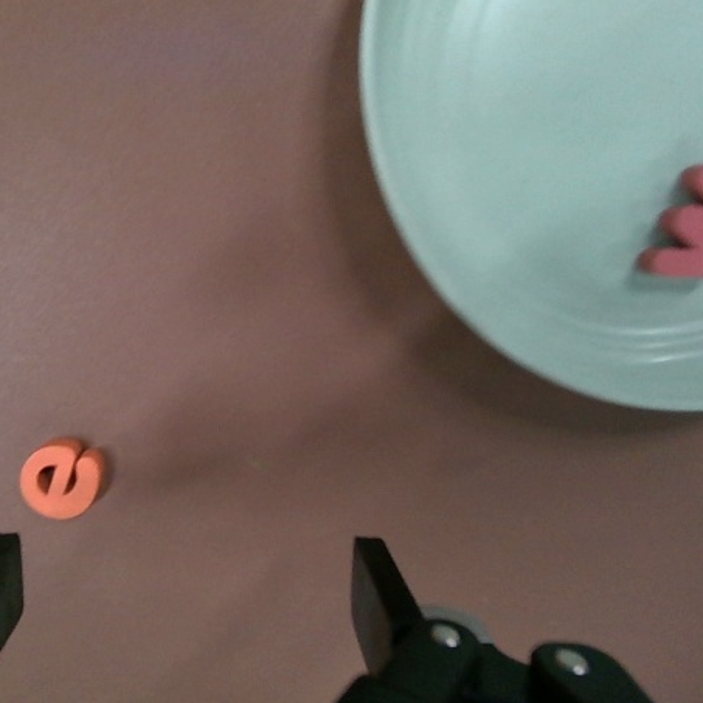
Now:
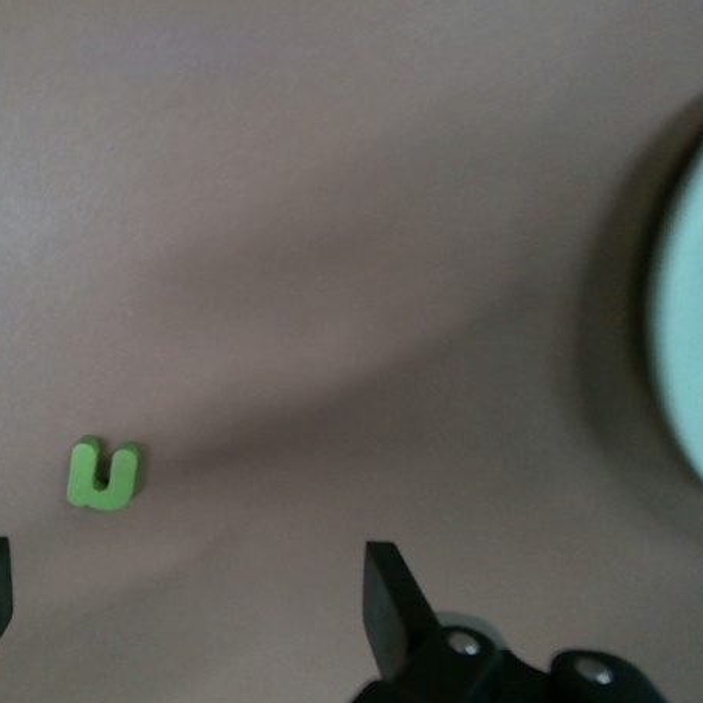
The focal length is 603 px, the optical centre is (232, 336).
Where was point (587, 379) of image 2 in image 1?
[361, 276]
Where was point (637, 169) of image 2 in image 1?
[340, 33]
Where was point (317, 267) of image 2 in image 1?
[27, 227]
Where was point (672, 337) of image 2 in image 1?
[405, 199]
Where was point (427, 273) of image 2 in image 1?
[146, 204]
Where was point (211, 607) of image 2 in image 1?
[28, 619]
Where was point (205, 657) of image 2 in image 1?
[39, 676]
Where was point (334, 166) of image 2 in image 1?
[13, 116]
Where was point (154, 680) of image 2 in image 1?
out of view
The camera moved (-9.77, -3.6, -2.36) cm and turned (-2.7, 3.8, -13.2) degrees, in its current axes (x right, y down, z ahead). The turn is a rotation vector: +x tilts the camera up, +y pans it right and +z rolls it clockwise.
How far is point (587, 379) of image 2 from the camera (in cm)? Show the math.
Same point in image 1: (361, 276)
Lens distortion: small
Corrected for the turn = (361, 276) rotated by (2.7, -3.8, 13.2) degrees = (334, 275)
Parallax in x = 334 - 587 = -253 px
Pixels from centre = 334 - 232 = 102 px
Depth = (focal length * move right - pixels from centre * move ahead) / parallax = (603 * (-9.77) - 102 * (-2.36)) / (-253) = (-5891.31 - (-240.72)) / (-253) = -5650.59 / (-253) = 22.3 cm
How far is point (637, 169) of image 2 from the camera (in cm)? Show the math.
Same point in image 1: (340, 33)
Lens distortion: small
Corrected for the turn = (340, 33) rotated by (2.7, -3.8, 13.2) degrees = (372, 30)
Parallax in x = 372 - 637 = -265 px
Pixels from centre = 372 - 232 = 140 px
Depth = (focal length * move right - pixels from centre * move ahead) / parallax = (603 * (-9.77) - 140 * (-2.36)) / (-265) = (-5891.31 - (-330.4)) / (-265) = -5560.91 / (-265) = 21.0 cm
